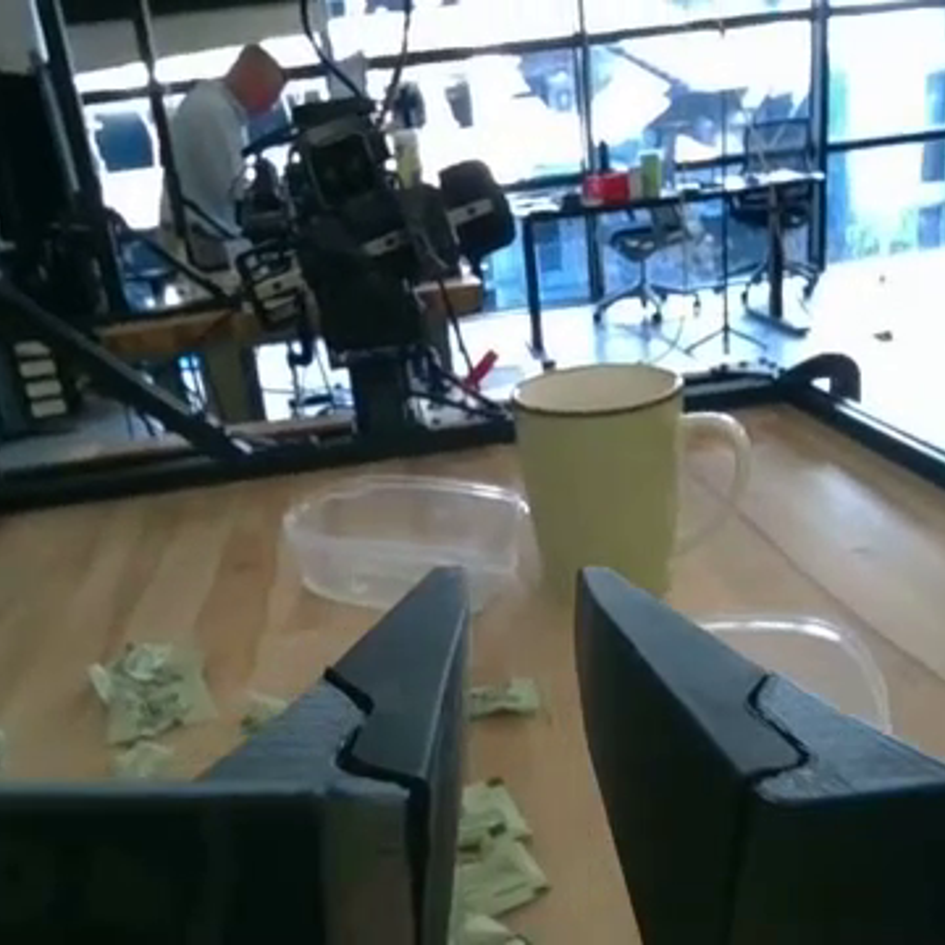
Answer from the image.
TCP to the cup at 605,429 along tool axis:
31.6 centimeters
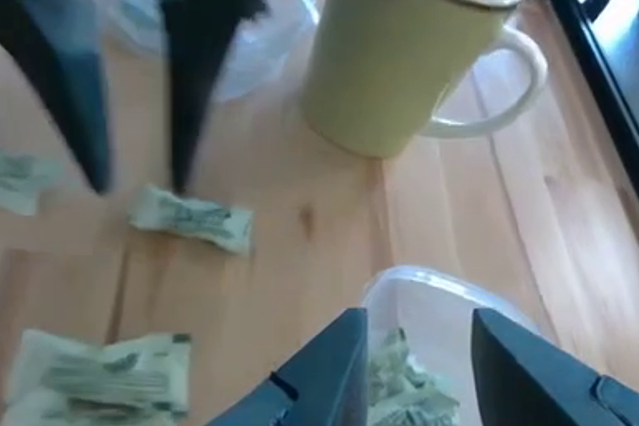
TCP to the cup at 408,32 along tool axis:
18.4 centimeters
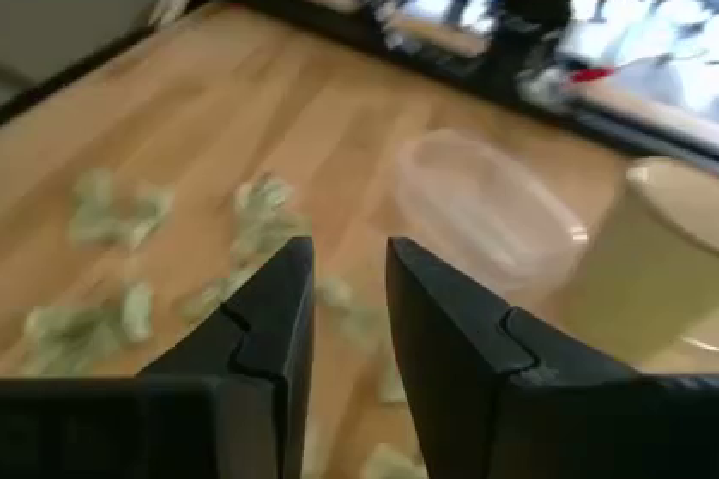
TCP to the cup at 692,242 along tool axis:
18.7 centimeters
